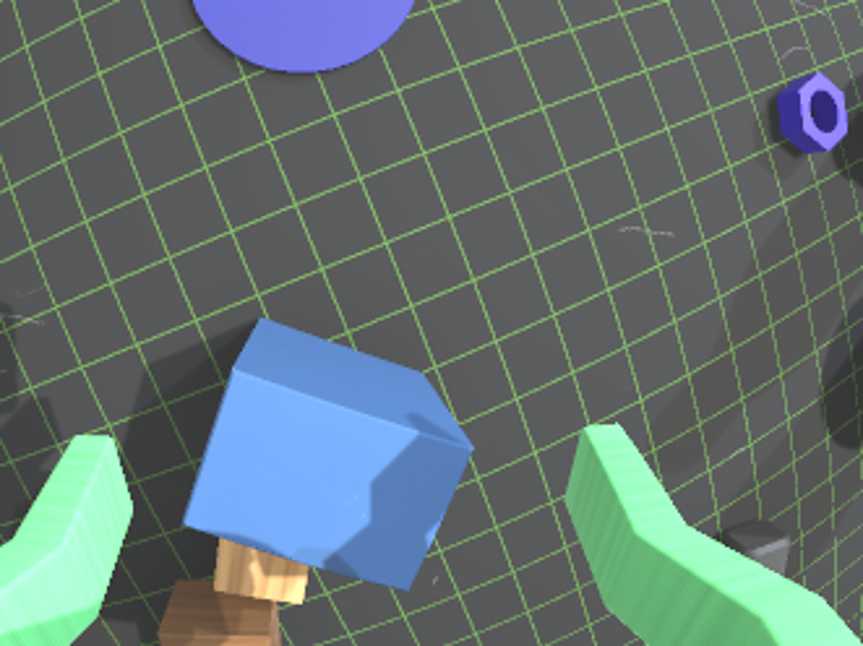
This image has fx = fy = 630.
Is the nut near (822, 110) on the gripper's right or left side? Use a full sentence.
Horizontally, the nut near (822, 110) is offset from the gripper to the right.

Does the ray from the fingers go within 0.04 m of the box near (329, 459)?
Yep

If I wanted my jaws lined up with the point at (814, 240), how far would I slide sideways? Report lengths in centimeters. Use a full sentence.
Compared with the fingertips, the point at (814, 240) sits off to the side by 22.8 cm right.

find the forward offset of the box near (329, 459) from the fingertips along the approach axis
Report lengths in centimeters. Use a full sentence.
The gripper's remaining advance to be level with the box near (329, 459) is 3.1 cm.

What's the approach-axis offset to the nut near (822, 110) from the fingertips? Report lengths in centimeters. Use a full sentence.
The forward offset of the nut near (822, 110) from the gripper's fingertips along the approach axis is 15.2 cm.

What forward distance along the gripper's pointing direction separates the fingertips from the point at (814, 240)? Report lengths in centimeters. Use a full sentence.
Projected onto the approach axis, the distance from the fingertips to the point at (814, 240) comes to 13.7 cm.

